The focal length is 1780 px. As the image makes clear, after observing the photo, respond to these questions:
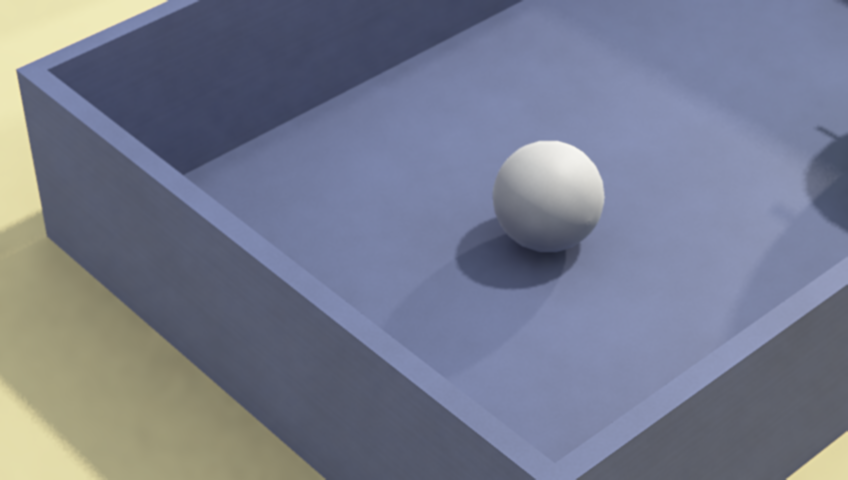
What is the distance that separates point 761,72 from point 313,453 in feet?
0.905

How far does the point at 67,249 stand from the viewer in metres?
0.649

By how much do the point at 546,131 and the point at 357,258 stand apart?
0.343 feet

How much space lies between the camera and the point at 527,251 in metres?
0.646

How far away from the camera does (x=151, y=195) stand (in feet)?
1.875

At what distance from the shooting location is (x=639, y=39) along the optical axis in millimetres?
750

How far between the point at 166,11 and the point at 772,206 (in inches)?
9.21

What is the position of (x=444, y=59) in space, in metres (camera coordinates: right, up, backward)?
(0.009, 0.075, -0.740)

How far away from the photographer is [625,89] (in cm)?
72.3

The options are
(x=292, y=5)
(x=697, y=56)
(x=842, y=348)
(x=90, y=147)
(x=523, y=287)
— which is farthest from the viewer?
(x=697, y=56)

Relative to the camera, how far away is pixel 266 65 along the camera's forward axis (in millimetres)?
683

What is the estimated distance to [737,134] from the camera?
27.53 inches

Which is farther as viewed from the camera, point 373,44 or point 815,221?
point 373,44

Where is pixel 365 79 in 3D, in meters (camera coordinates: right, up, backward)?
(-0.024, 0.065, -0.727)

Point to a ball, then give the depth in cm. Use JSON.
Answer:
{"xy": [548, 196], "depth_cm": 61.9}

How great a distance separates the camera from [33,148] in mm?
630

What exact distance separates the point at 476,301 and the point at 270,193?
9.8 cm

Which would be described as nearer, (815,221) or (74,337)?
(74,337)
